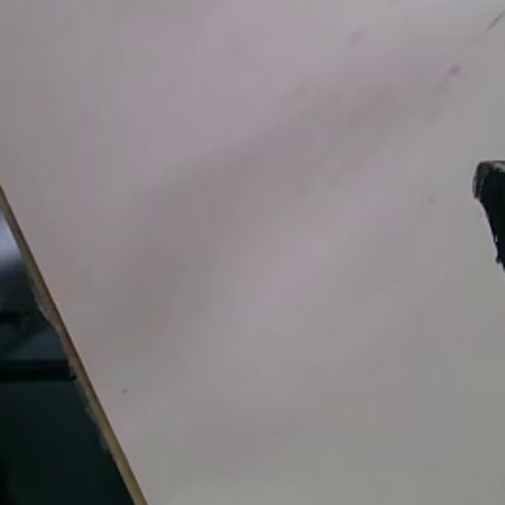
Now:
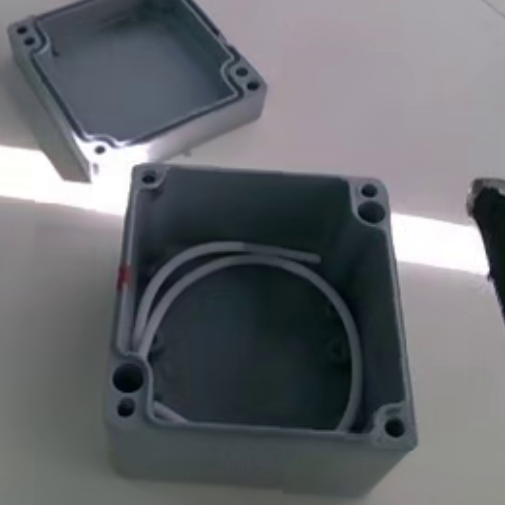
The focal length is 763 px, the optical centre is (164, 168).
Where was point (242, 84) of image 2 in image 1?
out of view
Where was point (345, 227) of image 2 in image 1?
out of view
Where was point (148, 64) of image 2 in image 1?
out of view
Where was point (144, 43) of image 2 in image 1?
out of view
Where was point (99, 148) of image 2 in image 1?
out of view
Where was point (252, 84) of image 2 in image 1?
out of view
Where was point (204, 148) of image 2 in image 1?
out of view
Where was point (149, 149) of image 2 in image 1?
out of view
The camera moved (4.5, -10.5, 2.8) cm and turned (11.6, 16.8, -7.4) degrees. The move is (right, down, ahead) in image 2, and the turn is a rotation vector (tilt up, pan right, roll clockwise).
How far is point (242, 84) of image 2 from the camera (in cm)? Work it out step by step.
In image 1: out of view, so can't triangulate
Depth by eye: about 27.4 cm
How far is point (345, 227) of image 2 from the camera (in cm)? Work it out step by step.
In image 1: out of view, so can't triangulate
Depth by eye: about 21.0 cm
